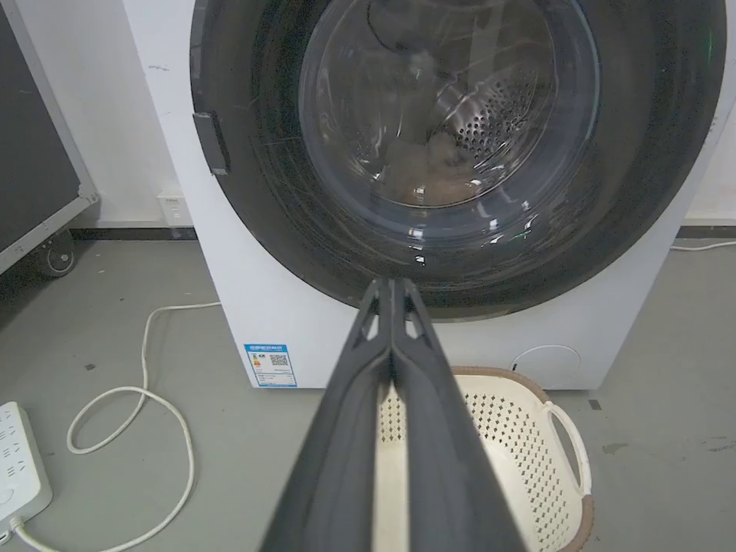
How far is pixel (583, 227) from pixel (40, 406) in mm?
approximately 965 millimetres

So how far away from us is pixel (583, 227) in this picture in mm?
approximately 387 millimetres

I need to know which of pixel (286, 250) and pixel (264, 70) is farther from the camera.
pixel (286, 250)

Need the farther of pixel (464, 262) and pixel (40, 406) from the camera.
pixel (40, 406)

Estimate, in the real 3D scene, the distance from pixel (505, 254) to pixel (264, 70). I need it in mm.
approximately 320 millimetres

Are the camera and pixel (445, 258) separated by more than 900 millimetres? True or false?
false

